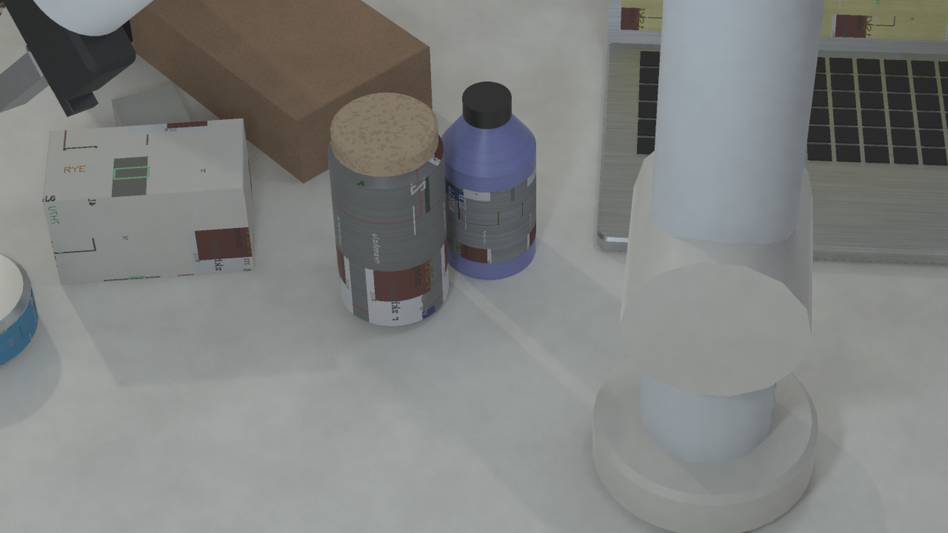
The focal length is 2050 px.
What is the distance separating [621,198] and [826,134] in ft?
0.506

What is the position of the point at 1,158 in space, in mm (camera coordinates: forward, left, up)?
(1402, 324, 74)

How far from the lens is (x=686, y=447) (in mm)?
1141

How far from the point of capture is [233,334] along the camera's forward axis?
4.185 feet

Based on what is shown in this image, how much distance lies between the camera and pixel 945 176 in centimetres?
135.2

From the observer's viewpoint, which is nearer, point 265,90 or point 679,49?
point 679,49

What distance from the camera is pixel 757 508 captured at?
1.139 metres

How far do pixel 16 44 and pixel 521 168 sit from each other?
44.8cm

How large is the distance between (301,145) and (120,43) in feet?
1.204

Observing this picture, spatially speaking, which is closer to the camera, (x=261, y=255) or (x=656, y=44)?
(x=261, y=255)

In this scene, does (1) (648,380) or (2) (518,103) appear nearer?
(1) (648,380)

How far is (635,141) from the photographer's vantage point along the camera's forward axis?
138.4 centimetres

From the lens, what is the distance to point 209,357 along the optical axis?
1.262 meters

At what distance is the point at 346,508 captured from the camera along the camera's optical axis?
1.173m

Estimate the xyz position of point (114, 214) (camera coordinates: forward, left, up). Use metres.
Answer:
(1.273, 0.224, 0.032)

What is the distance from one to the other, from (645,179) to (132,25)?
50.9cm

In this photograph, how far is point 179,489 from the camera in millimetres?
1186
